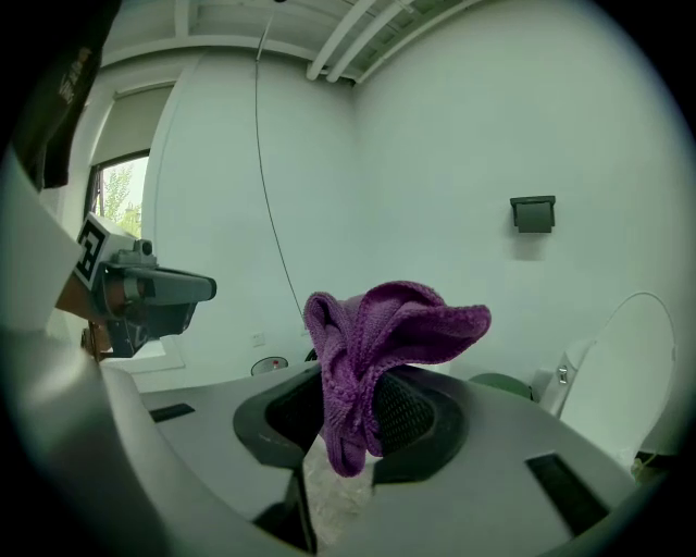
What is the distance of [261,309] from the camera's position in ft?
3.169

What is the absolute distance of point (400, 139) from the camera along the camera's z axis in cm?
90.7

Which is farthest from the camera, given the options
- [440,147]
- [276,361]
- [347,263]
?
[347,263]

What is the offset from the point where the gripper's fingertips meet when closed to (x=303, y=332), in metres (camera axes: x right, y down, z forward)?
(-0.325, 0.344, 1.029)

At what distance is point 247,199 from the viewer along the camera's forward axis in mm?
854

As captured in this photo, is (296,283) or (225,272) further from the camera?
(296,283)

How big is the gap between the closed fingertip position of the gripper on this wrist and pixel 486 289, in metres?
0.878

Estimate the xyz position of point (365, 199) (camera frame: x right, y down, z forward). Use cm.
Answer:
(13.9, -66.8, 132.2)

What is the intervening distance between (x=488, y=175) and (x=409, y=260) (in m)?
0.669

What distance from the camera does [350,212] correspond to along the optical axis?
1.262m

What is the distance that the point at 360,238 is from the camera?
52.53 inches

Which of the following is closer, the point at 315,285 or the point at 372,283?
the point at 315,285

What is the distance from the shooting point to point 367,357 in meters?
0.081

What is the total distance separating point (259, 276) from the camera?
94.4 centimetres

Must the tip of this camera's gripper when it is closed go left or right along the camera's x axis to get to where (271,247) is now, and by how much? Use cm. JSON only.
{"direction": "left", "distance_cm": 48.7}

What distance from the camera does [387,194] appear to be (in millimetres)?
1115

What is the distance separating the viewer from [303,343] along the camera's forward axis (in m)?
1.140

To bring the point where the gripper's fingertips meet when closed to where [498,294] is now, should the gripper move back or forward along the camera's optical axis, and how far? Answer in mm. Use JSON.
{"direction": "forward", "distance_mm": 511}

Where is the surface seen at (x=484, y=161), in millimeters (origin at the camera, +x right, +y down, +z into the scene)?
(638, -551, 548)

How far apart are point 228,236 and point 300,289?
56.7cm

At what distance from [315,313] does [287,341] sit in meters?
1.136

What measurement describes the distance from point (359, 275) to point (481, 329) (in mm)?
1291

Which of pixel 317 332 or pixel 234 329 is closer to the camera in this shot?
pixel 317 332

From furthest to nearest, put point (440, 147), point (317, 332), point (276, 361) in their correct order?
point (276, 361), point (440, 147), point (317, 332)

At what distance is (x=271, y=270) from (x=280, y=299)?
0.201 meters

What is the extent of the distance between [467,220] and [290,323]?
1.228 m

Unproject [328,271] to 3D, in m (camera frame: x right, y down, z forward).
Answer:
(-0.154, -0.047, 1.206)
